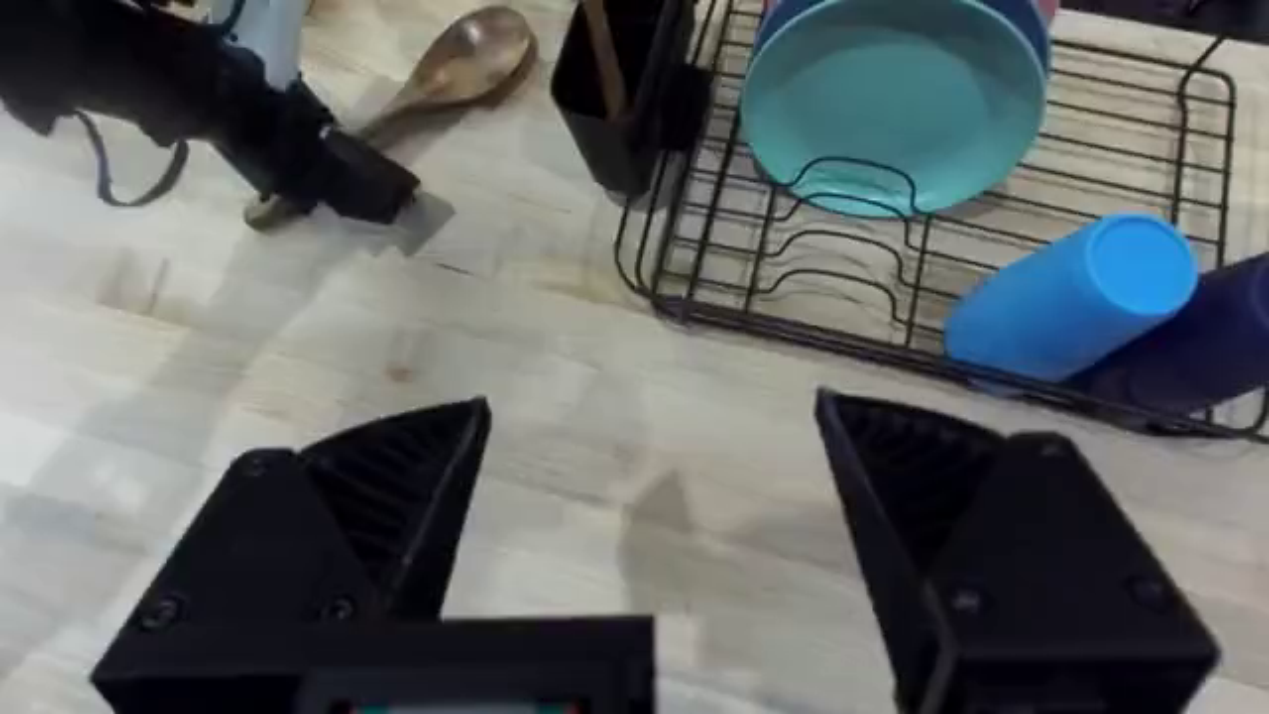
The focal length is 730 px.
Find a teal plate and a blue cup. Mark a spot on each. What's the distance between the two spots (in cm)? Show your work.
Teal plate: pixel (893, 86), depth ≈ 44.8 cm
Blue cup: pixel (1091, 290), depth ≈ 34.0 cm
Gap in the image plane ≈ 14.6 cm
Depth gap = 44.8 - 34.0 = 10.8 cm
Straight-line distance = √(gap in the image plane² + depth gap²) = √(14.6² + 10.8²) = 18.2 cm
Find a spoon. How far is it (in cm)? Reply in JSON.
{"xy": [472, 62], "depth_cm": 56.5}
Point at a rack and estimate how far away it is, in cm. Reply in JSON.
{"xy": [774, 268], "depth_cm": 52.1}
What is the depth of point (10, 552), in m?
0.495
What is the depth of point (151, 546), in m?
0.491
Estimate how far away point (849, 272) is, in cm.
51.8
